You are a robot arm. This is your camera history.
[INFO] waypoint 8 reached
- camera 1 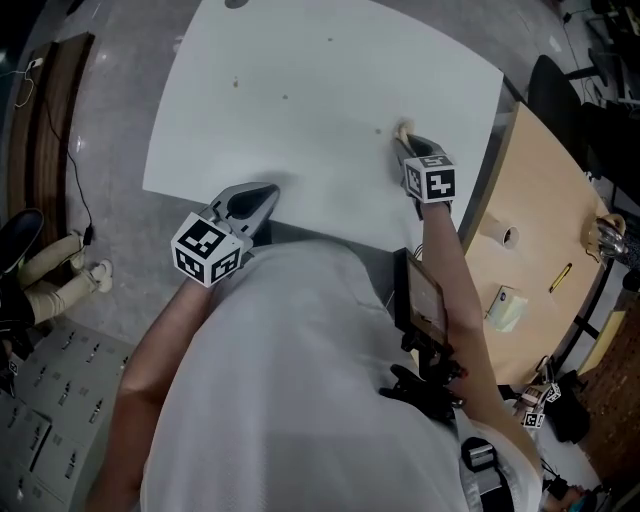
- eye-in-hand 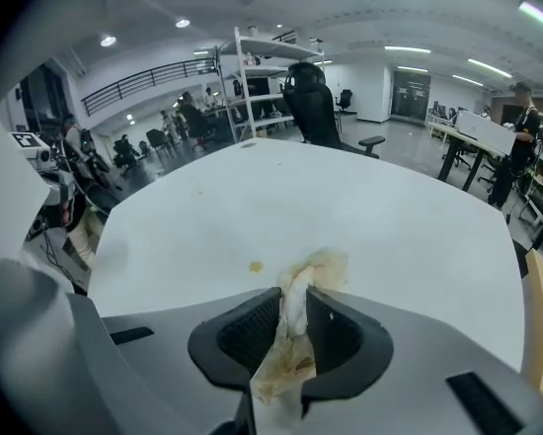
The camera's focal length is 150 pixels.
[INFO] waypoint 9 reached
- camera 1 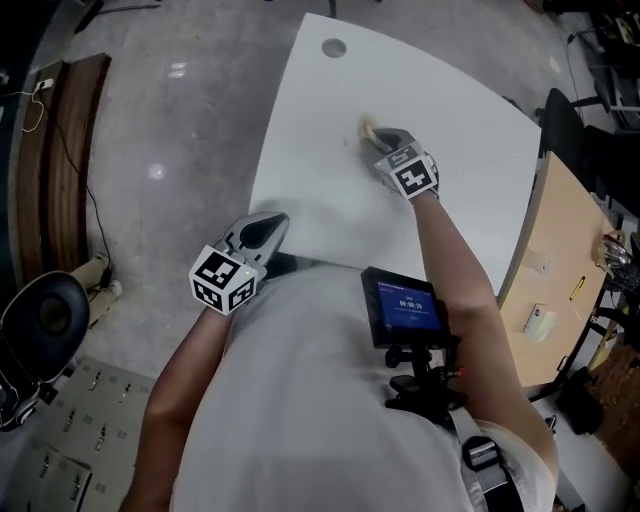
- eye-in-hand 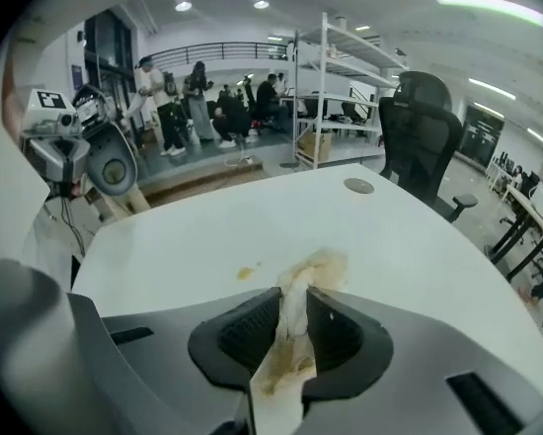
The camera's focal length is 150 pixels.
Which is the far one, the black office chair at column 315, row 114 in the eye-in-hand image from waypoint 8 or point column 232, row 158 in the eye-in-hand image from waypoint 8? My answer is the black office chair at column 315, row 114 in the eye-in-hand image from waypoint 8.
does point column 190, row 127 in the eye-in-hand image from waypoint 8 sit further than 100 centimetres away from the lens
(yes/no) Yes.
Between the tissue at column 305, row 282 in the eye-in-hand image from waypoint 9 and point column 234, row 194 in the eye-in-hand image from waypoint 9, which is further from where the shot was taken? That's point column 234, row 194 in the eye-in-hand image from waypoint 9.
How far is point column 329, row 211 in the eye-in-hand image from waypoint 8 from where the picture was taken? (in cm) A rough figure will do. It's 18 centimetres away.
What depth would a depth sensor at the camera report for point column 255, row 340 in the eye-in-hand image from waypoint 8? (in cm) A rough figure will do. It's about 7 centimetres away.
